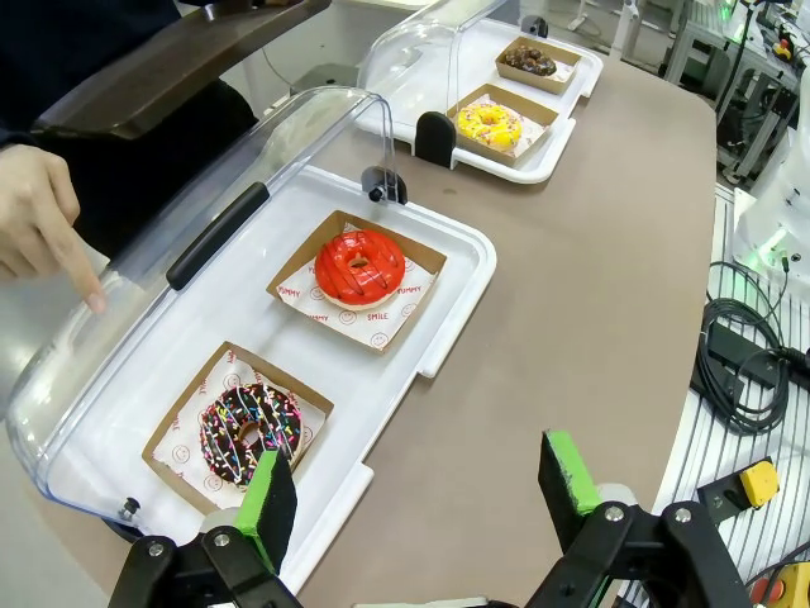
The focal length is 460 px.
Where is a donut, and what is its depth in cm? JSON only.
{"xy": [361, 265], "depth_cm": 47.2}
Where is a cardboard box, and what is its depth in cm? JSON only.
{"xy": [527, 108], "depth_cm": 64.0}
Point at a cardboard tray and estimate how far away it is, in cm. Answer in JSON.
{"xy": [558, 53], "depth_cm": 74.6}
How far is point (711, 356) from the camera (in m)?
0.600
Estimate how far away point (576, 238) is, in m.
0.533
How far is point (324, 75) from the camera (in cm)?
159.2
